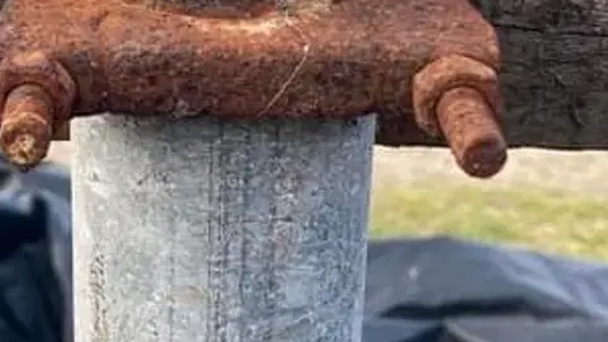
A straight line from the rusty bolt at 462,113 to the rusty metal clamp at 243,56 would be 4.4 cm long.
